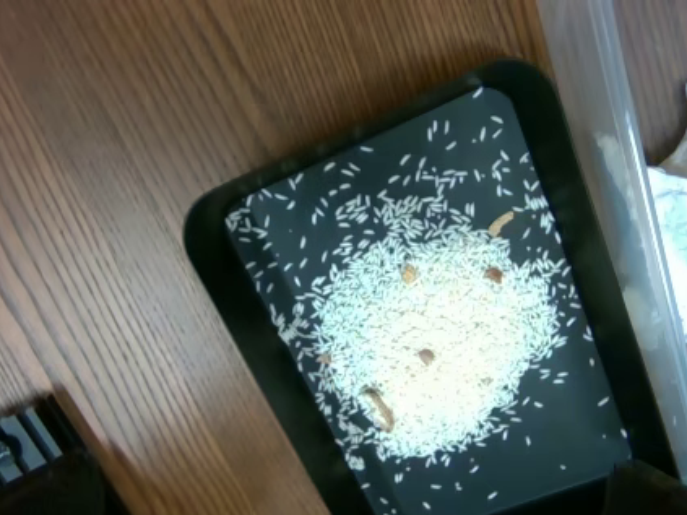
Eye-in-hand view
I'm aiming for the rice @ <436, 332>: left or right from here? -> right
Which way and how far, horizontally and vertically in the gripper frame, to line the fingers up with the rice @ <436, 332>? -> right by 4.7 cm, then down by 8.2 cm
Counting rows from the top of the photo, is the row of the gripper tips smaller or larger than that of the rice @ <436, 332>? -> larger
